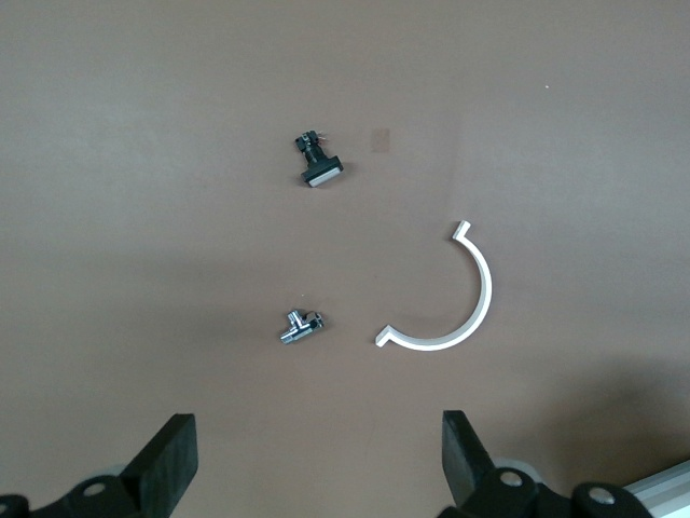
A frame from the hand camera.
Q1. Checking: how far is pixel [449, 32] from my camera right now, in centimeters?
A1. 50.8

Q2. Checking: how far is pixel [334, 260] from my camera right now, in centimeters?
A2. 54.8

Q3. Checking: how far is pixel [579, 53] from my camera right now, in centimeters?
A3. 50.5

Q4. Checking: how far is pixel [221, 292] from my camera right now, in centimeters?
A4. 55.9

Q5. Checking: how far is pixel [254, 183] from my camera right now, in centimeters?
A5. 54.0

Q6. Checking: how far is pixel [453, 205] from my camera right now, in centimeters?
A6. 53.4

